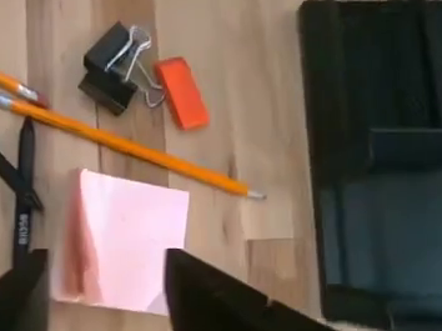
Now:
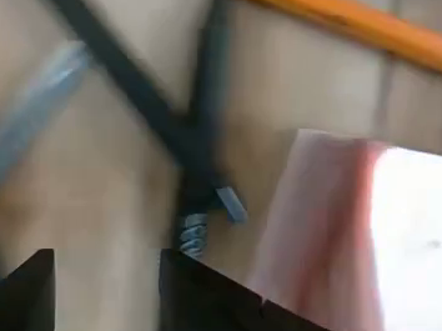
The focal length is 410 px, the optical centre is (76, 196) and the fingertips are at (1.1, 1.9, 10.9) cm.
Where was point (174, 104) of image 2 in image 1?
[10, 166]
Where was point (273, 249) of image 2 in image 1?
[62, 229]
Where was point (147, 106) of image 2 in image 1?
out of view
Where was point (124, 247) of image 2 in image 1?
out of view
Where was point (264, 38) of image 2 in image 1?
[48, 138]
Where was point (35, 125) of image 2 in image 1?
out of view
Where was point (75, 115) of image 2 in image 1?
out of view
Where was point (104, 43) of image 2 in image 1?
out of view
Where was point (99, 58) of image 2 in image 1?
out of view
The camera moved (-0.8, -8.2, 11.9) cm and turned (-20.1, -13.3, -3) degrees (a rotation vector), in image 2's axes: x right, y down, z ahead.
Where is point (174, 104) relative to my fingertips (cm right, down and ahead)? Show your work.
Same point in image 1: (10, 166)
Lens distortion: small
Without the rotation = (10, 166) rotated by (20.1, 13.3, 3) degrees = (111, 10)
Shift in y = 10 − 104 = -94 px
Pixels from centre = 10 − 196 = -186 px
Depth = (focal length × move down − pixels from centre × move ahead) ÷ shift = (410 × (-8.2) − (-186) × 11.9) ÷ (-94) = (-3362 − (-2213.4)) ÷ (-94) = -1148.6 ÷ (-94) = 12.2 cm
Right of the camera = (x − centre x) × depth ÷ focal length = (174 − 76) × 12.2 ÷ 410 = 2.9 cm
Down from the camera = (y − centre y) × depth ÷ focal length = (104 − 196) × 12.2 ÷ 410 = -2.7 cm
From the fingertips = (right, down, depth) − fingertips = (2.9, -2.7, 12.2) − (1.1, 1.9, 10.9) = (1.8, -4.6, 1.3) cm
Would the fingertips close on that exact spot? no
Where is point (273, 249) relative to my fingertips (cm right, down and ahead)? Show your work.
Same point in image 1: (62, 229)
Lens distortion: small
Without the rotation = (62, 229) rotated by (20.1, 13.3, 3) degrees = (163, 83)
Shift in y = 83 − 249 = -166 px
Pixels from centre = 83 − 196 = -113 px
Depth = (focal length × move down − pixels from centre × move ahead) ÷ shift = (410 × (-8.2) − (-113) × 11.9) ÷ (-166) = (-3362 − (-1344.7)) ÷ (-166) = -2017.3 ÷ (-166) = 12.2 cm
Right of the camera = (x − centre x) × depth ÷ focal length = (273 − 76) × 12.2 ÷ 410 = 5.9 cm
Down from the camera = (y − centre y) × depth ÷ focal length = (249 − 196) × 12.2 ÷ 410 = 1.6 cm
From the fingertips = (right, down, depth) − fingertips = (5.9, 1.6, 12.2) − (1.1, 1.9, 10.9) = (4.8, -0.3, 1.3) cm
Would the fingertips close on that exact spot? maybe
